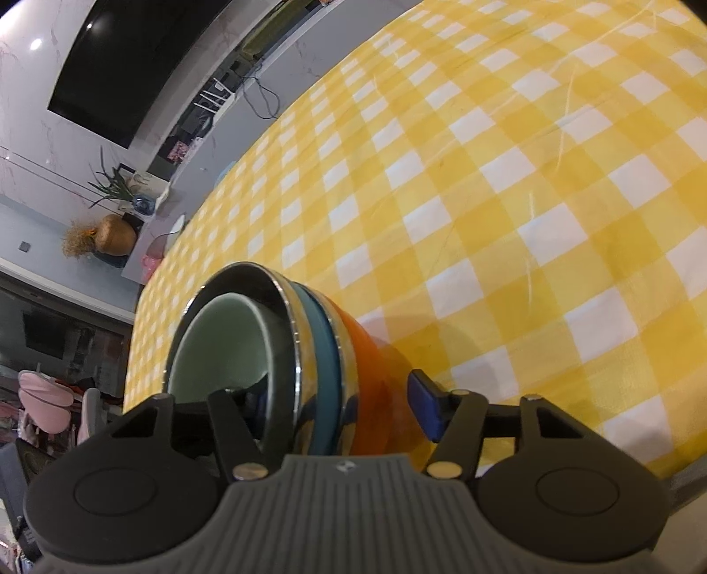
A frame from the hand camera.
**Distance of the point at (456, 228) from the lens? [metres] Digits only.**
0.185

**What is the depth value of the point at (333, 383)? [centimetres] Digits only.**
10.3

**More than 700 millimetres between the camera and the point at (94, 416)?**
yes

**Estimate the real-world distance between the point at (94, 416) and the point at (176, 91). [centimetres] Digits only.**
175.8

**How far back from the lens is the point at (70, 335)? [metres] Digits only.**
2.219

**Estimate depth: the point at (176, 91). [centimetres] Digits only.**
138.4

